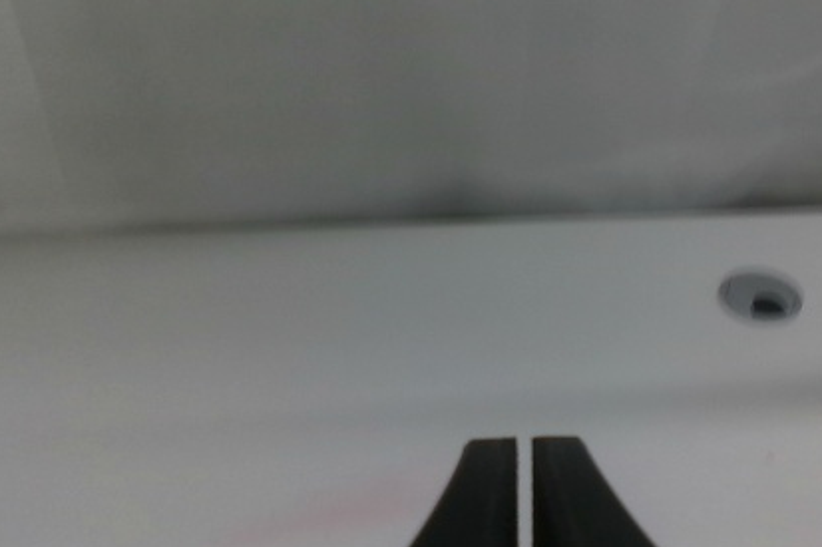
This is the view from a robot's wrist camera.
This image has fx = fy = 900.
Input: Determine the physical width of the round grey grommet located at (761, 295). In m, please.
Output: 0.057 metres.
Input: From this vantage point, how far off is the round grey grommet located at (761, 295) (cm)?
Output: 63.7 centimetres.
